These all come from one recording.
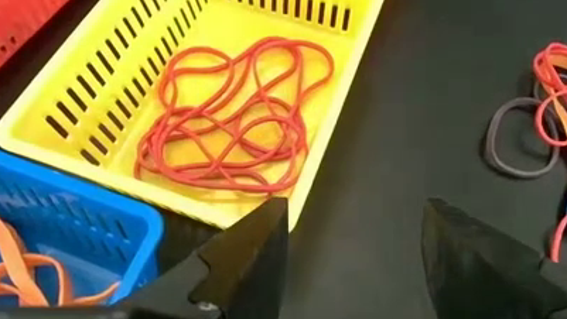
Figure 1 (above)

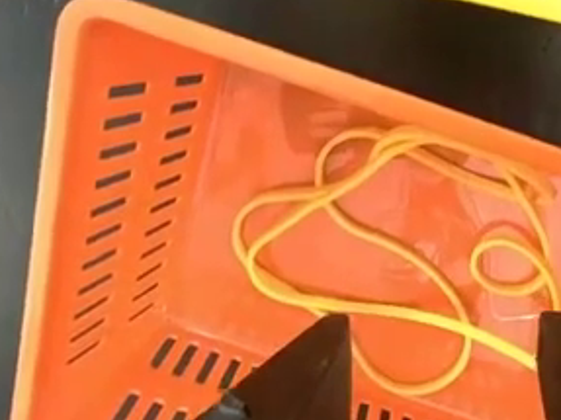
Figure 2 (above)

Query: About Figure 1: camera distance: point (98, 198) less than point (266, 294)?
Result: No.
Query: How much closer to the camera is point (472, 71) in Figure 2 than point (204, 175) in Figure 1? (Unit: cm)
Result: 5.2
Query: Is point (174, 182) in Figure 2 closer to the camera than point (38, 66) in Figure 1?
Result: Yes.
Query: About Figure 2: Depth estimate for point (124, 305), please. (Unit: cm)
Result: 17.8
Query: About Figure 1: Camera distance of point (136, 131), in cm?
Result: 22.8
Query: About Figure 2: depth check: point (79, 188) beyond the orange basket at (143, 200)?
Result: No.
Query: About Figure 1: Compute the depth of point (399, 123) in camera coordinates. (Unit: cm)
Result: 23.0
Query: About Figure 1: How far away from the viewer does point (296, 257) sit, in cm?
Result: 20.1
